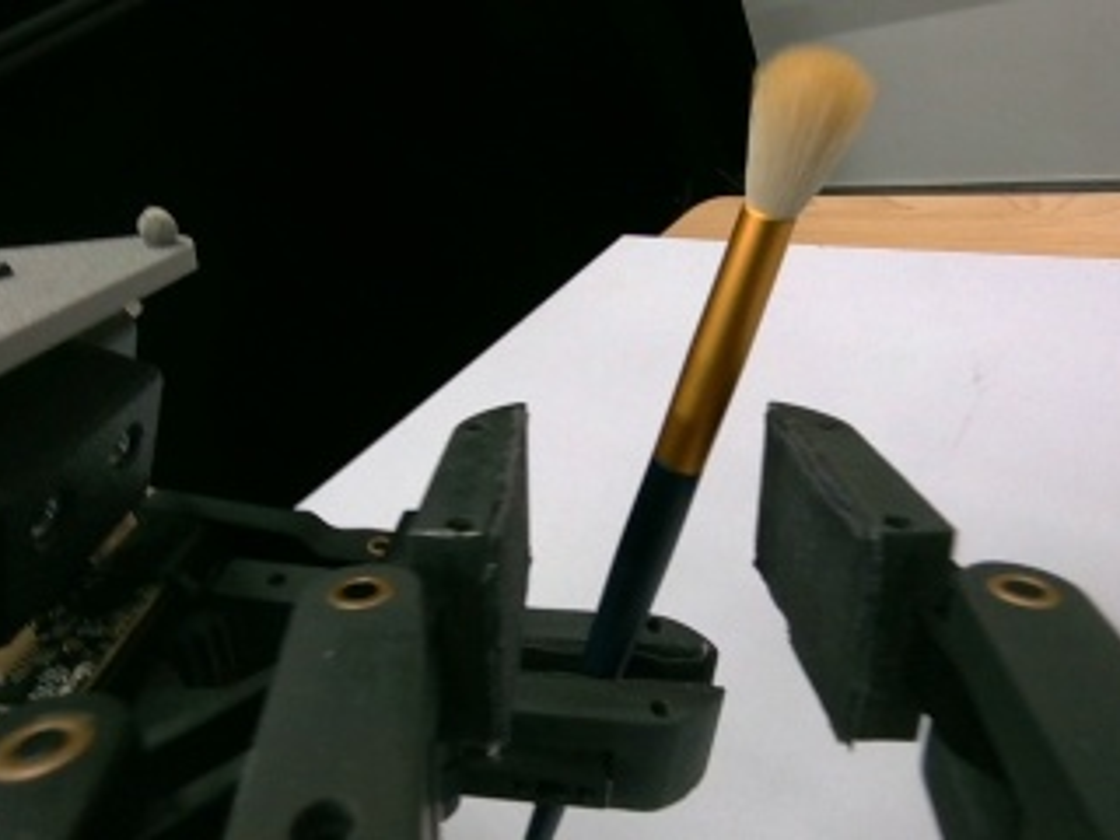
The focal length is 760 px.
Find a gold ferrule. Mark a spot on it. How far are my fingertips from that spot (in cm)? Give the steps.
Where the fingertips would meet: pixel (642, 464), depth: about 11.2 cm
Gold ferrule: pixel (761, 236), depth: about 8.7 cm
Ahead = object depth - fingertip depth = 8.7 - 11.2 = -2.5 cm
Right of the fingertips: about 1.2 cm
Down from the fingertips: about -2.8 cm
Total distance = sqrt(ahead^2 + right^2 + down^2) = sqrt((-2.5)^2 + 1.2^2 + (-2.8)^2) = 3.9 cm
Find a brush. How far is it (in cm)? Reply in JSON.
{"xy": [813, 85], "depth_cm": 7.6}
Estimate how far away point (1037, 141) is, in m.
1.375
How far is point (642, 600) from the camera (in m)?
0.115
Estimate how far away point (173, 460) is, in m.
1.123
